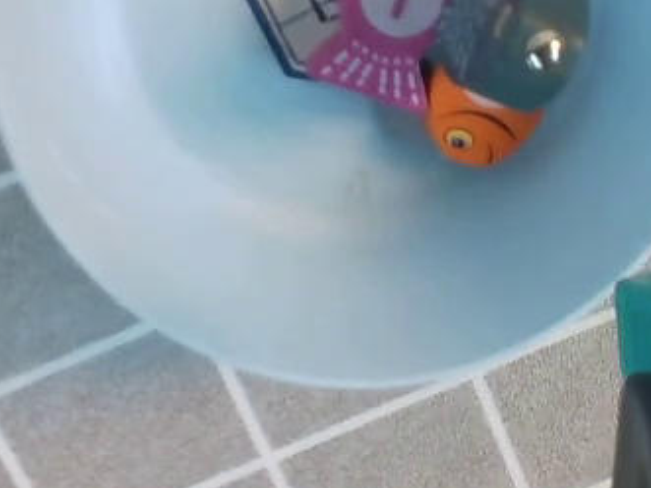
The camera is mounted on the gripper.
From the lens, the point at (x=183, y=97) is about 22.0 cm away.
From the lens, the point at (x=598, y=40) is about 21.8 cm away.
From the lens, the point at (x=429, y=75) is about 21.1 cm away.
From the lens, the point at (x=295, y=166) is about 22.6 cm away.
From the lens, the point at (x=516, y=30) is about 17.7 cm away.
